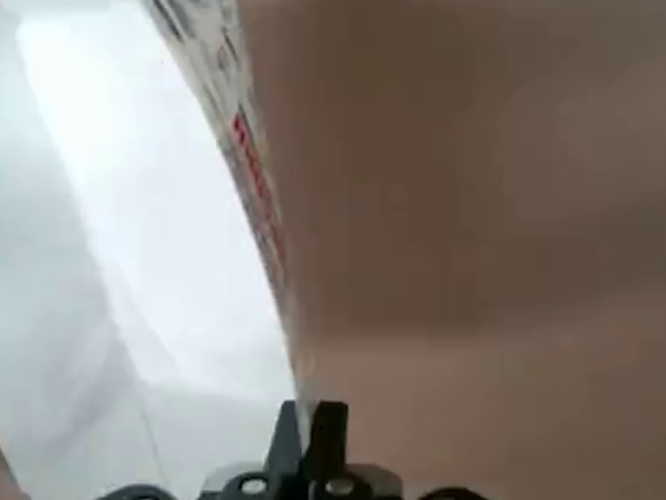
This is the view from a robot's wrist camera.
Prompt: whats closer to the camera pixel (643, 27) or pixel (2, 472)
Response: Pixel (643, 27).

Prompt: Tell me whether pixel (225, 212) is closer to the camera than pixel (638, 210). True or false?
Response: True.

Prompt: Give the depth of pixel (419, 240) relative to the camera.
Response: 26.5 cm.

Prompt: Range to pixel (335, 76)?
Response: 25.4 cm.

